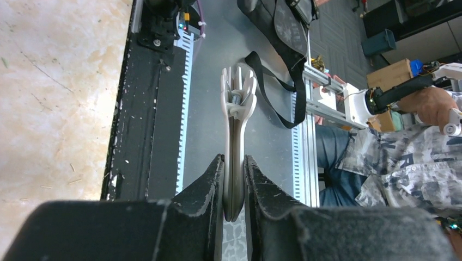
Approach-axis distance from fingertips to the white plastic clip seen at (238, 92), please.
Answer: About 1.7 inches.
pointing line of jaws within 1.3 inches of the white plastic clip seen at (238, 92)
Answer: Yes.
